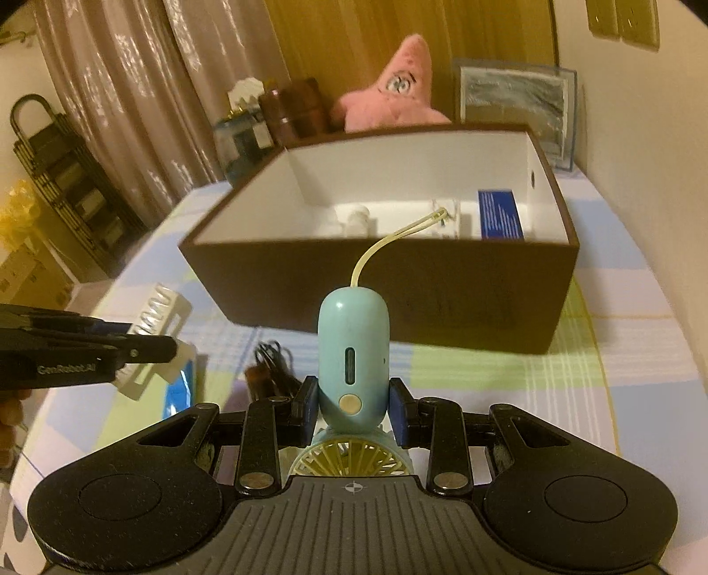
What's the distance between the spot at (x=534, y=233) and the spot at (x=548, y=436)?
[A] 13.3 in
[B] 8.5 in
[A]

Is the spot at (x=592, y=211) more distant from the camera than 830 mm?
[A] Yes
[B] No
[B]

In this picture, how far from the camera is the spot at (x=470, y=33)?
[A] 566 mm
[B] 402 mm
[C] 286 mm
[B]

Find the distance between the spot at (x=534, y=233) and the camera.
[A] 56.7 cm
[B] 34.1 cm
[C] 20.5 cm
[B]

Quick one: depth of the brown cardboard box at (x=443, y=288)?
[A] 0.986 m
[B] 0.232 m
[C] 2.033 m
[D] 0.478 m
[B]

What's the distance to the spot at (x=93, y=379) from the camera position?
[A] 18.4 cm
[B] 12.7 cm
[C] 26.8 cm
[B]

